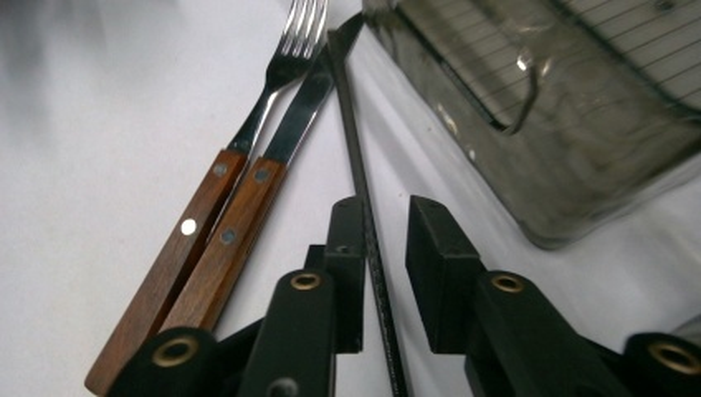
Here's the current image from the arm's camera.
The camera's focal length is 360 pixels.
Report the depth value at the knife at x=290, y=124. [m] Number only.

0.16

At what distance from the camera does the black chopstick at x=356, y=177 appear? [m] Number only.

0.15

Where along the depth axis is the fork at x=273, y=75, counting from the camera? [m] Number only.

0.18

